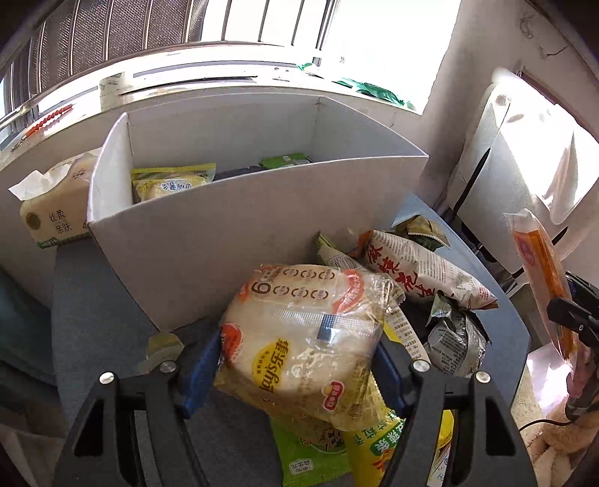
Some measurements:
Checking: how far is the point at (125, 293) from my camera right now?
roughly 17.0 centimetres
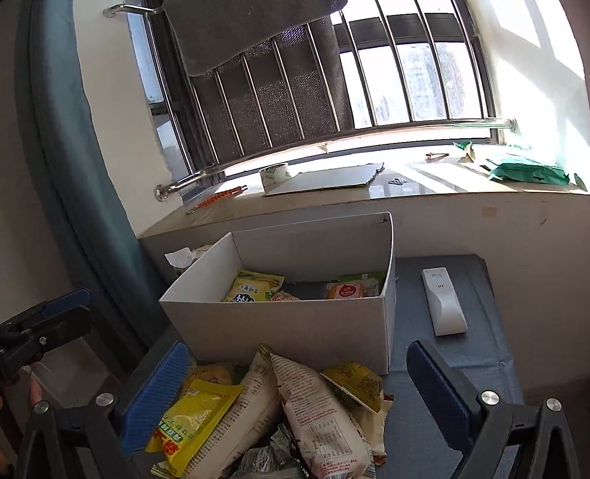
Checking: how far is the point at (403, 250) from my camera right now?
roughly 47.7 centimetres
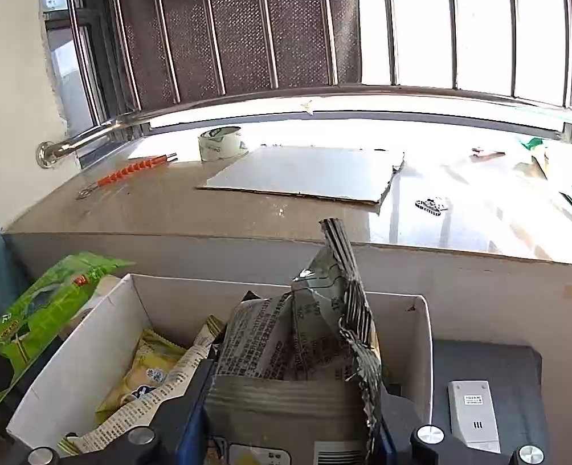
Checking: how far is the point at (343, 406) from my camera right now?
roughly 8.0 centimetres
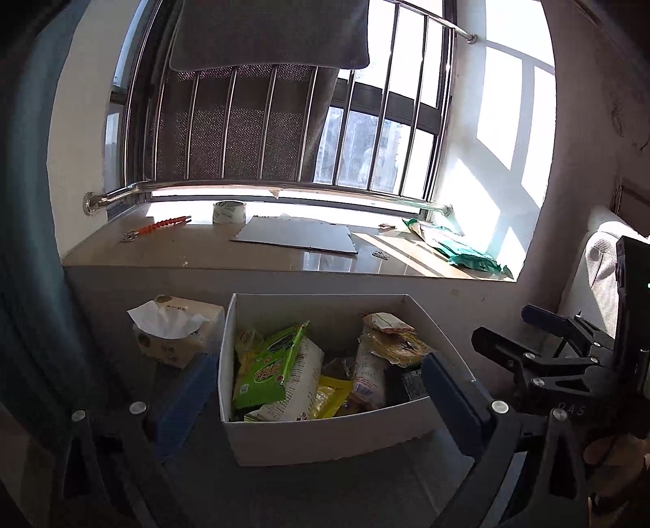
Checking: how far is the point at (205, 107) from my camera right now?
roughly 59.6 centimetres
